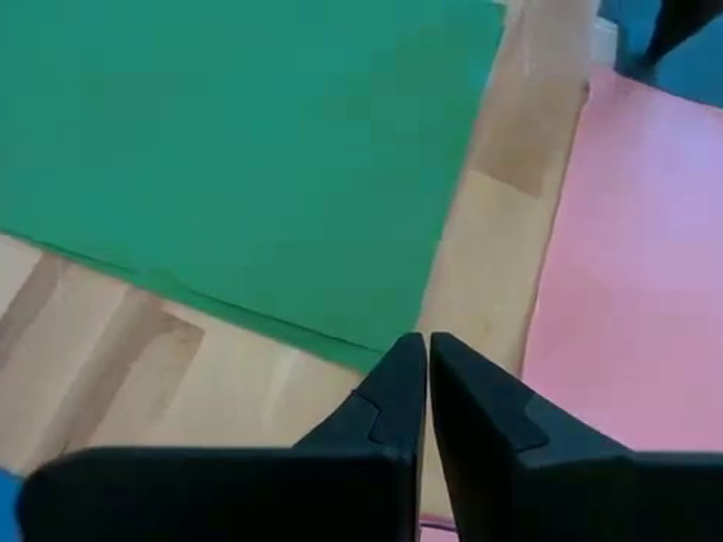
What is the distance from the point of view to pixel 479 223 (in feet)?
0.856

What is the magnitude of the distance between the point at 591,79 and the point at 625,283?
0.425 feet

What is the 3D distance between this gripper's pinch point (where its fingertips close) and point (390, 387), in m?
0.033

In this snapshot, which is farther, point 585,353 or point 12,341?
point 585,353

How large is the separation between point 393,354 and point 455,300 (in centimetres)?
15.9

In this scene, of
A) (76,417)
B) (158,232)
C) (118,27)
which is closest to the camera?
(76,417)

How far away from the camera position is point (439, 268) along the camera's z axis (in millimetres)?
252

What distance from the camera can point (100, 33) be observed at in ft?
0.879

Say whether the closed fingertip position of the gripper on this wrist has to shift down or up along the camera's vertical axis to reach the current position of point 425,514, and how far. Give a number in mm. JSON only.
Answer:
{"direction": "down", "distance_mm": 90}

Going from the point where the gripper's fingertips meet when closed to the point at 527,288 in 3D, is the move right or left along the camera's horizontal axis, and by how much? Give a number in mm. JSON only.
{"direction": "right", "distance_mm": 74}

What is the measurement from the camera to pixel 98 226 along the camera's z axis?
0.239 metres

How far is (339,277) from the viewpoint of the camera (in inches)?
9.61

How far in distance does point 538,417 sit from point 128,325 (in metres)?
0.209

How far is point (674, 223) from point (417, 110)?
0.161 metres

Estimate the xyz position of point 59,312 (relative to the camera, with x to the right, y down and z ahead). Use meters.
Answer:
(-0.139, 0.019, 0.226)

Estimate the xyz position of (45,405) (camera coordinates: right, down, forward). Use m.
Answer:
(-0.138, 0.059, 0.215)

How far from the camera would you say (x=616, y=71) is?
29.8 centimetres

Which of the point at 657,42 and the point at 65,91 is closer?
the point at 65,91

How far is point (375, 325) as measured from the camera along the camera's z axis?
240 mm

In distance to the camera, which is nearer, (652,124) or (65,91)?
(65,91)

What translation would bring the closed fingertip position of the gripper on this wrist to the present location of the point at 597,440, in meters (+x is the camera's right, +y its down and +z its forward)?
(0.016, 0.001, -0.049)

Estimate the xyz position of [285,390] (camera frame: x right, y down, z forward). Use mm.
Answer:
(-35, 56, 227)

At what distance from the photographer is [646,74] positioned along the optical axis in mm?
300

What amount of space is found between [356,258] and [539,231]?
102 millimetres

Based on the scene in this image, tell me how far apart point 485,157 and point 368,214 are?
76 mm

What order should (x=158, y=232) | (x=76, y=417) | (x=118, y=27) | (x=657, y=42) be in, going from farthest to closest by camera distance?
(x=657, y=42) → (x=118, y=27) → (x=158, y=232) → (x=76, y=417)

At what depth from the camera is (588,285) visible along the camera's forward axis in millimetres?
258
